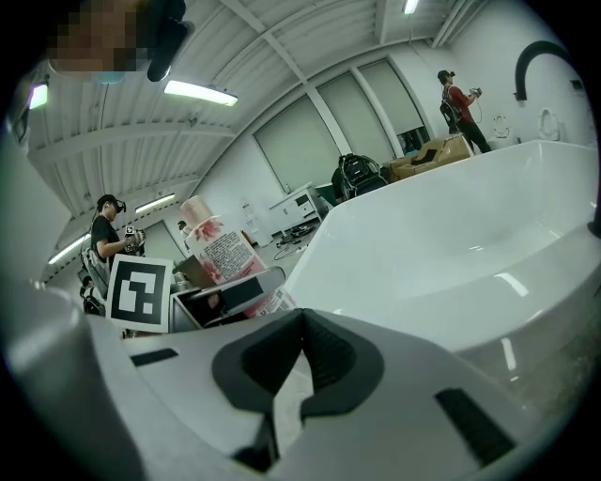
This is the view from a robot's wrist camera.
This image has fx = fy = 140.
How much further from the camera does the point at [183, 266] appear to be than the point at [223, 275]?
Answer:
0.81 m.
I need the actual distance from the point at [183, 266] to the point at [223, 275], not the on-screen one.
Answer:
1.22 m.
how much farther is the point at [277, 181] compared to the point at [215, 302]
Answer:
3.23 m.
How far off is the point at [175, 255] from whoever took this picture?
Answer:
4.11 m.
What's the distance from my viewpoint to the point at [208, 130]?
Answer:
2.14 m.
